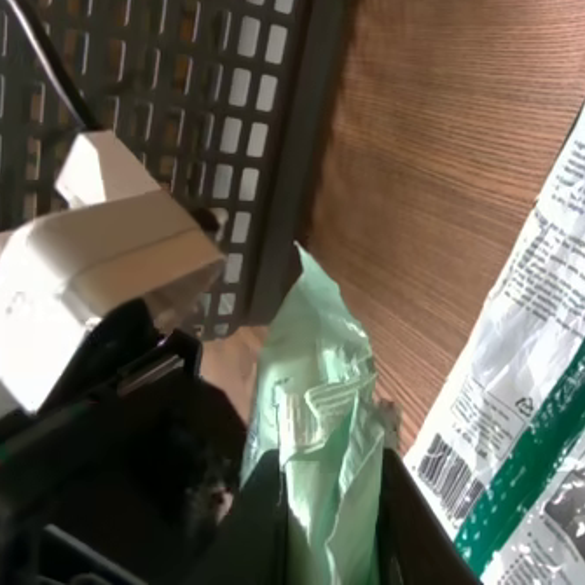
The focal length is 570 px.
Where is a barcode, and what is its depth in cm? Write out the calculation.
Position in the image: (447, 477)
Edge pixels: (426, 451), (470, 507)
Size in the image = √((470 − 426)² + (507 − 451)²) = 71 px
Actual size ≈ 3.3 cm
Distance from the camera = focal length × actual size / size in the image = 570 × 3.3 / 71 = 26.5 cm
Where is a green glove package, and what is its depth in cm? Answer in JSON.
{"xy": [315, 419], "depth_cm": 8.6}
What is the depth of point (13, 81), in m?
0.339
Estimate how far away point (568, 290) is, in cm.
22.5
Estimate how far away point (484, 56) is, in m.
0.295
